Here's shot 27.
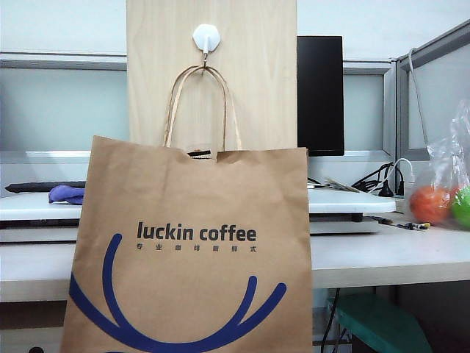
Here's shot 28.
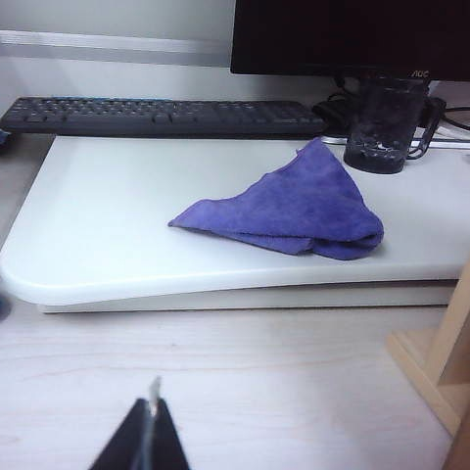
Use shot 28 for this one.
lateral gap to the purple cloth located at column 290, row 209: 0.085 m right.
